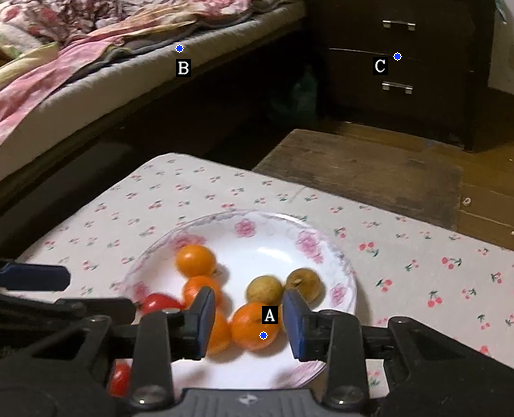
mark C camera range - 843 millimetres
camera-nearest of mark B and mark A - mark A
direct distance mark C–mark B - 649 millimetres
